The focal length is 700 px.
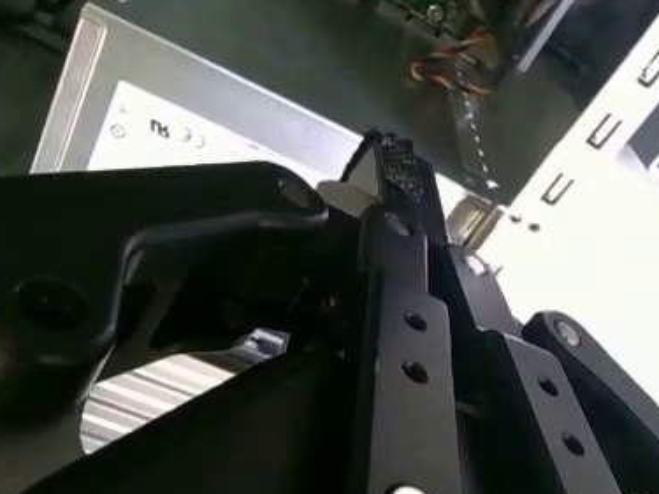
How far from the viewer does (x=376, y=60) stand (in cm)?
28.3

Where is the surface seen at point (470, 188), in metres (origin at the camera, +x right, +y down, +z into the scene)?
(0.046, -0.019, 0.226)

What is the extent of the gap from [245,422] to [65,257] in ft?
0.087

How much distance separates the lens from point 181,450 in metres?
0.068

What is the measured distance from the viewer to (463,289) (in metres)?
0.112

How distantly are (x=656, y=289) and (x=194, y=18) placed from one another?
1.135ft

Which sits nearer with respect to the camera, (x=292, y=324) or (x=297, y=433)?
(x=297, y=433)

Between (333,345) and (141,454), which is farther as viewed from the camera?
(333,345)

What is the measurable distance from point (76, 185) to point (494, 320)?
0.064m

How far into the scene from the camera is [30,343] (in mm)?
66

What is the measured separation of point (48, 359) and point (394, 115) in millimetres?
193

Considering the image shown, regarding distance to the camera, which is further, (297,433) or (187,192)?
(187,192)

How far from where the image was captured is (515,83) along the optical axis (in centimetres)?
26.1

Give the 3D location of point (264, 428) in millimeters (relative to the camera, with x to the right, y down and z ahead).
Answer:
(-7, 19, 75)

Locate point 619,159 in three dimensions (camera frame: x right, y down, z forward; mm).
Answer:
(164, -50, 381)

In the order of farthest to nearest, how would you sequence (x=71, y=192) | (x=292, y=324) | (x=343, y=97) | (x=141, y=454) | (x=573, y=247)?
(x=573, y=247) → (x=343, y=97) → (x=292, y=324) → (x=71, y=192) → (x=141, y=454)

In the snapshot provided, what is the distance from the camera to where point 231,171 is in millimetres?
108

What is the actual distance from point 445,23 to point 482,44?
0.137 ft

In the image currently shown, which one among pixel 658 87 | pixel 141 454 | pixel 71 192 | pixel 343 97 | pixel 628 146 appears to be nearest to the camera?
pixel 141 454

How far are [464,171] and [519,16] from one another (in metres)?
0.054

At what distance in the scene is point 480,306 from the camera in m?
0.110

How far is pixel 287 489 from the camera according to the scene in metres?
0.070

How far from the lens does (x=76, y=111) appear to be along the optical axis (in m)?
0.219
